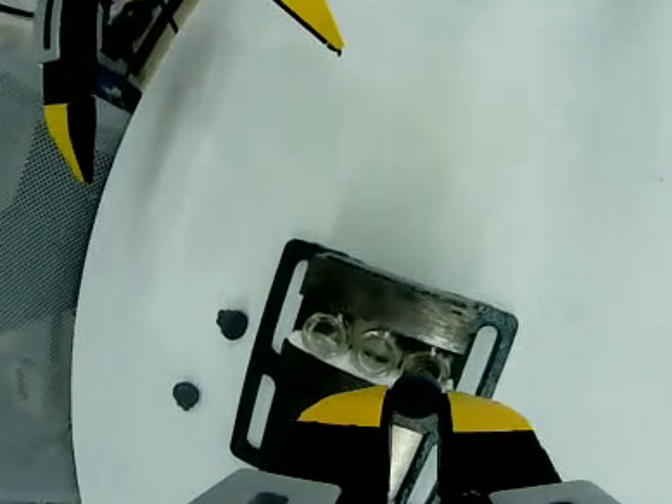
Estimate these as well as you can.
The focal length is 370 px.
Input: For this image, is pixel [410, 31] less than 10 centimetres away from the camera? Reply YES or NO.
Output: NO
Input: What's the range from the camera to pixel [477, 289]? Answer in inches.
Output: 7.4 inches
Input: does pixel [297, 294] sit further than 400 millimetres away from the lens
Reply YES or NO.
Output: NO
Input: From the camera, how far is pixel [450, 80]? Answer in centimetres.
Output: 19.8 centimetres
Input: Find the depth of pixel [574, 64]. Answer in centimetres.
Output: 17.7 centimetres
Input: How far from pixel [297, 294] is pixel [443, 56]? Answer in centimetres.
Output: 17.1 centimetres
